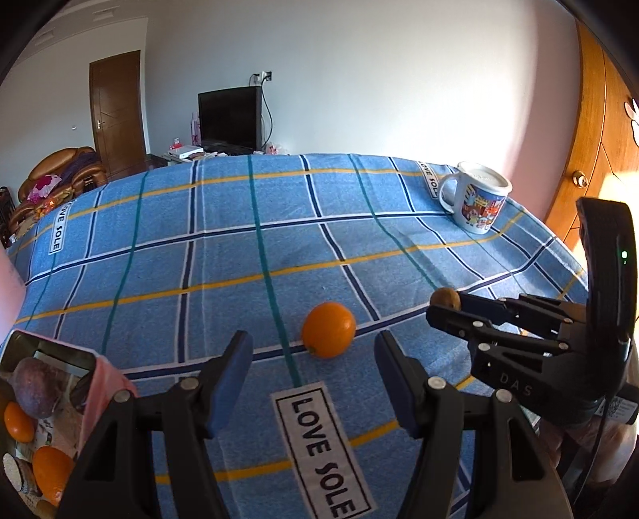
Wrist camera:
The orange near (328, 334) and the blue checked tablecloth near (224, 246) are 6 inches apart.
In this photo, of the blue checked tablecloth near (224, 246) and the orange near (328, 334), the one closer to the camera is the orange.
